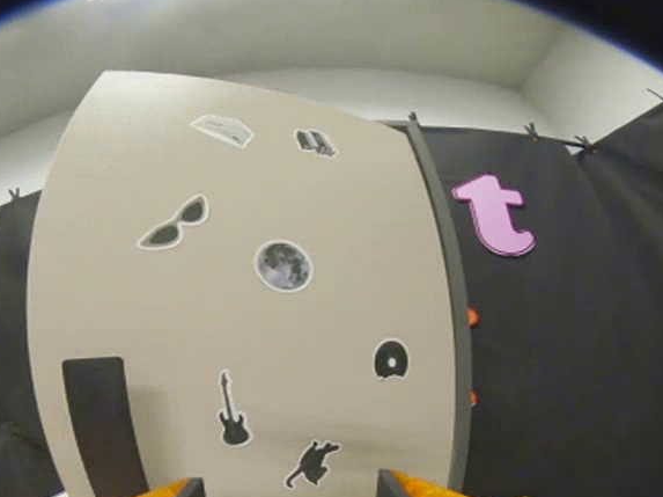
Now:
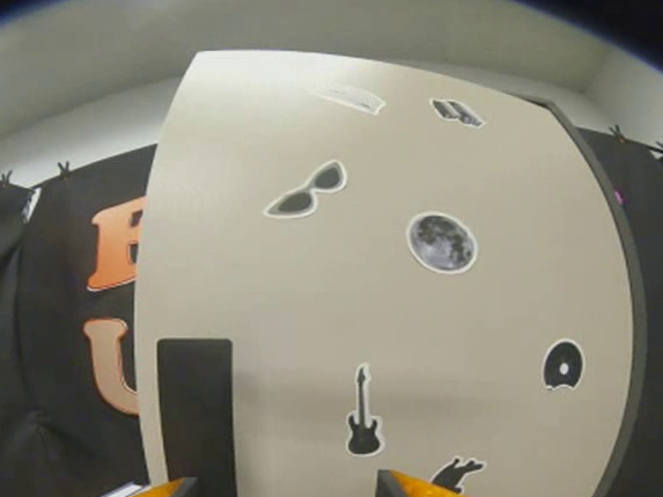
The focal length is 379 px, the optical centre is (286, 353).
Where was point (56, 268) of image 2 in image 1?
[13, 290]
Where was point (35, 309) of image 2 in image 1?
out of view
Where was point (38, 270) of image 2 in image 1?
out of view
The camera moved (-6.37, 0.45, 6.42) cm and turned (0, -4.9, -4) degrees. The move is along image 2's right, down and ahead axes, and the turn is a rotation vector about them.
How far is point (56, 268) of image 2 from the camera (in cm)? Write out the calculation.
Same point in image 1: (13, 290)
Lens distortion: too large to triangulate
Depth ≈ 106.9 cm
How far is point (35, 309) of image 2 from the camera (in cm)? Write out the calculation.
Same point in image 1: out of view, so can't triangulate
Depth ≈ 109.2 cm
